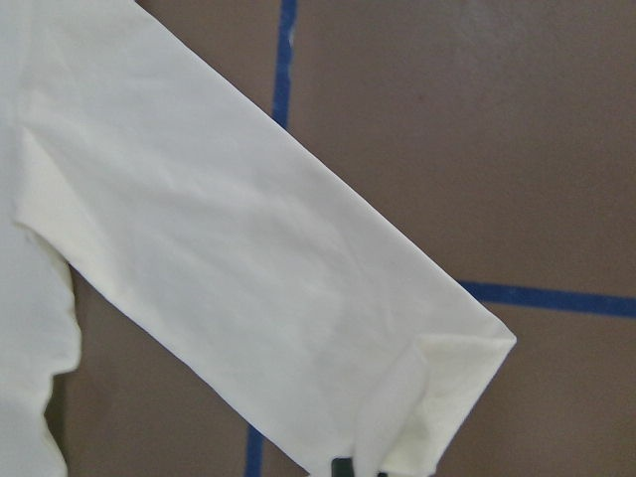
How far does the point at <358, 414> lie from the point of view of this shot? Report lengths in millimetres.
approx. 247 millimetres

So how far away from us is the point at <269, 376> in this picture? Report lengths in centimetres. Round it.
approx. 27 centimetres

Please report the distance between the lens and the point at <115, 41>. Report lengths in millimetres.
approx. 295 millimetres

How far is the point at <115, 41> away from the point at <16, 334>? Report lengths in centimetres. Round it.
approx. 20 centimetres

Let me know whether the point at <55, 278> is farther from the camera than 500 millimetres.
no

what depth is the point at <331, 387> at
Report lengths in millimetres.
approx. 259 millimetres

